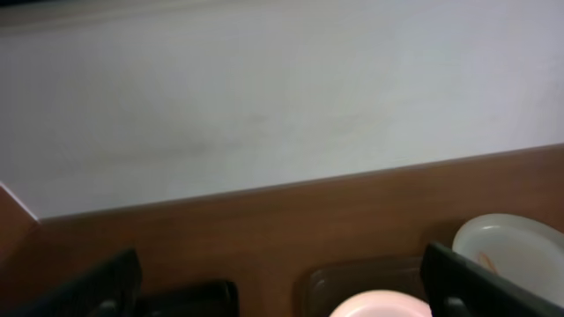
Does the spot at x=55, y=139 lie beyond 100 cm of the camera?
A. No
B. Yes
A.
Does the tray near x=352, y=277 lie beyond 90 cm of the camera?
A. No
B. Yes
A.
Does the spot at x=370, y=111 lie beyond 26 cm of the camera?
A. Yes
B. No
A.
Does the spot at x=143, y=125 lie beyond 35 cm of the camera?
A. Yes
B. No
A.
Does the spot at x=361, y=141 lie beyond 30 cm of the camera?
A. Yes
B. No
A.
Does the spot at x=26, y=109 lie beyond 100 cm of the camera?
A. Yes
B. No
B.
